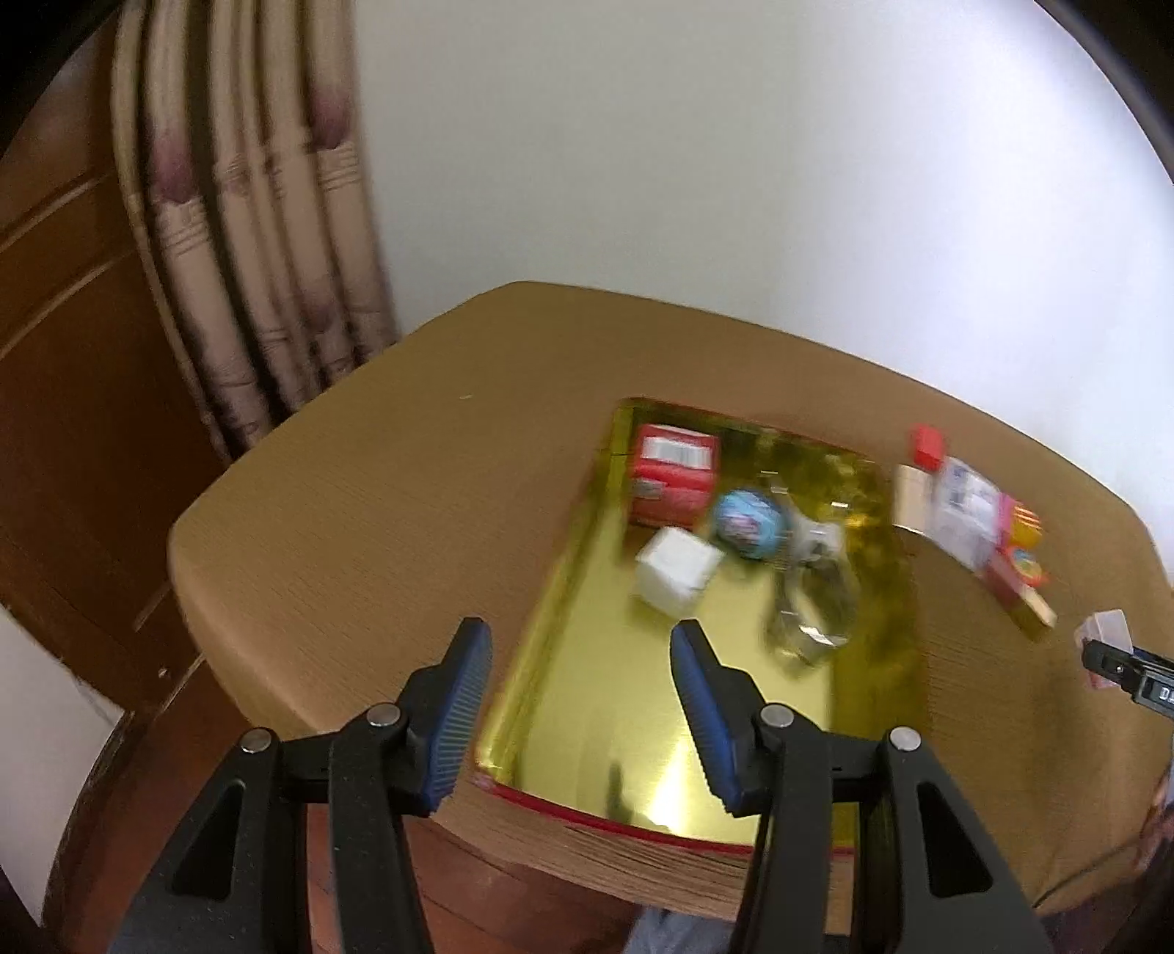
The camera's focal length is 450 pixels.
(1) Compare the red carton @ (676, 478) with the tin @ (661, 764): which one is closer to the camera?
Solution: the tin
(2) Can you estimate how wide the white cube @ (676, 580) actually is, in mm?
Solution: approximately 35 mm
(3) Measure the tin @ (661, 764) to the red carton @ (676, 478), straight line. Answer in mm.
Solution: approximately 139 mm
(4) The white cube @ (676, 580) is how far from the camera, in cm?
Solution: approximately 20.4 cm
